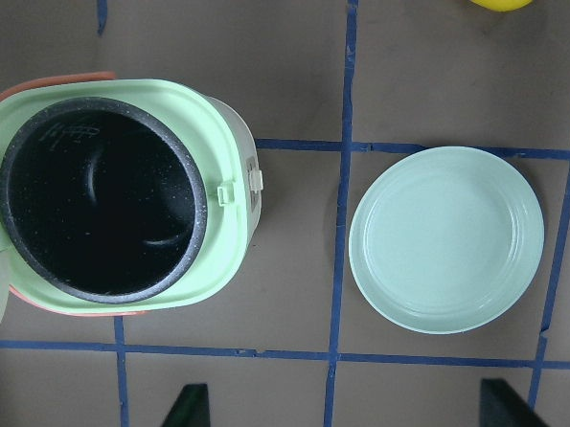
How far does the arm still need to advance before the fingertips are even with the open pot at (x=101, y=196)? Measure in inches. A rough figure will do. Answer in JSON. -> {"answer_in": 10}
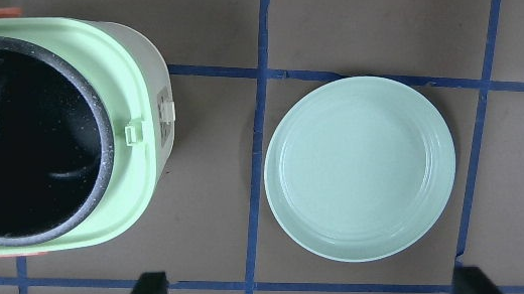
How far does the arm still need to advance before the fingertips are even with the small tab-like button at (x=166, y=113)? Measure in inches. A rough figure will do. Answer in JSON. -> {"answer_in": 9}
